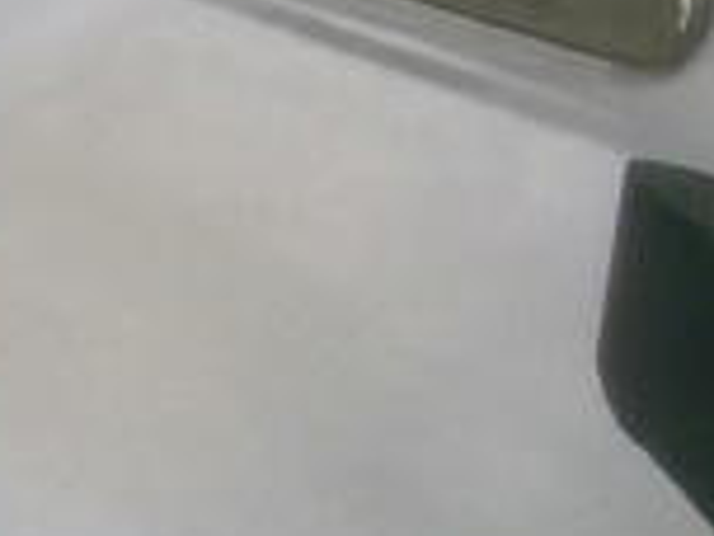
Measured from the camera, the spot at pixel x=279, y=406 is twenty-one centimetres away.
From the viewpoint of this photo, the spot at pixel x=241, y=331 is twenty-two centimetres away.
The spot at pixel x=293, y=7 sits twenty-nine centimetres from the camera.
The depth of the spot at pixel x=63, y=39 is twenty-nine centimetres.
The spot at pixel x=270, y=86 lies at roughly twenty-seven centimetres from the camera.
